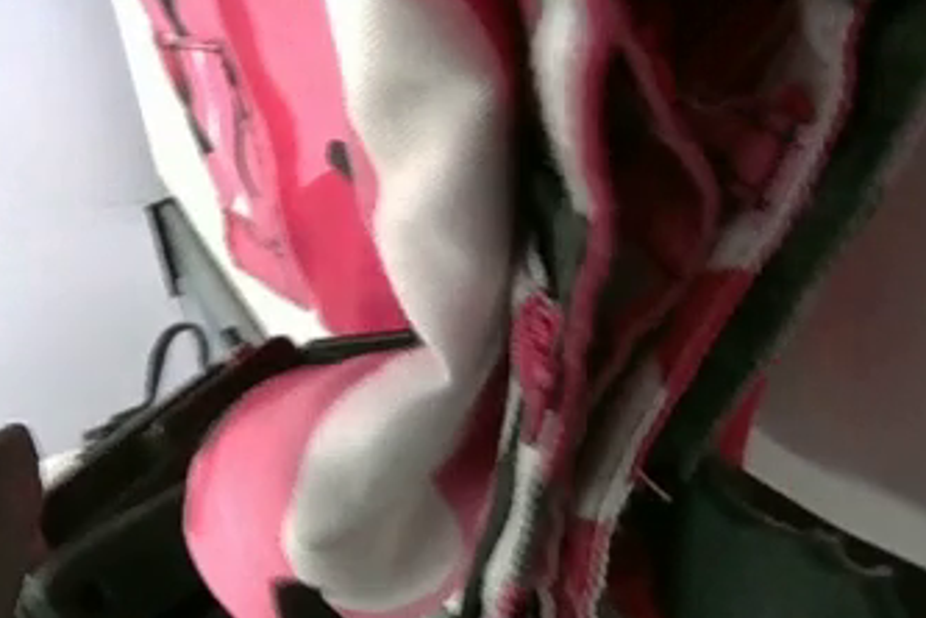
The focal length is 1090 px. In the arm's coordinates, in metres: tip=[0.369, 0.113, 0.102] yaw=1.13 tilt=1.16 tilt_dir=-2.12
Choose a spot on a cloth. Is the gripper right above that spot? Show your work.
Cloth: pixel (446, 82)
Going straight down, the gripper lands at: (843, 289)
Gap right in the picture ≈ 0.014 m (measured in the arm's xy plane; from this camera angle, the point appears left of the landing spot)
Gap up in the picture ≈ 0.066 m
Picture right, in the arm's axes = (cos(yaw), sin(yaw)) = (cos(1.13), sin(1.13)) = (0.427, 0.904)
Picture up, in the arm's axes = (-sin(yaw), cos(yaw)) = (-0.904, 0.427)
Move = gap right × picture right + gap up × picture up = 0.014 × (0.427, 0.904) + 0.066 × (-0.904, 0.427) = (-0.054, 0.041) m
Goal = tip + move = (0.369, 0.113) + (-0.054, 0.041) = (0.315, 0.154) m
Length of the move = √((-0.054)² + 0.041²) = 0.068 m
Lined up (within 0.02 m)? 0.068 ≥ 0.02, so no
